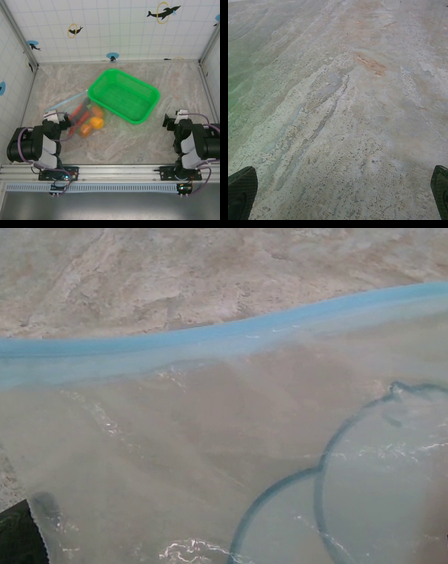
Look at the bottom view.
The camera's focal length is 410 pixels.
[request] Is the bag @ column 229, row 465 positioned less than 3 centimeters from the arm's fingertips?
(A) No
(B) Yes
[reply] (A)
[request] Is the zipper @ column 229, row 335 positioned less than 6 centimeters from the arm's fingertips?
(A) Yes
(B) No
[reply] (B)
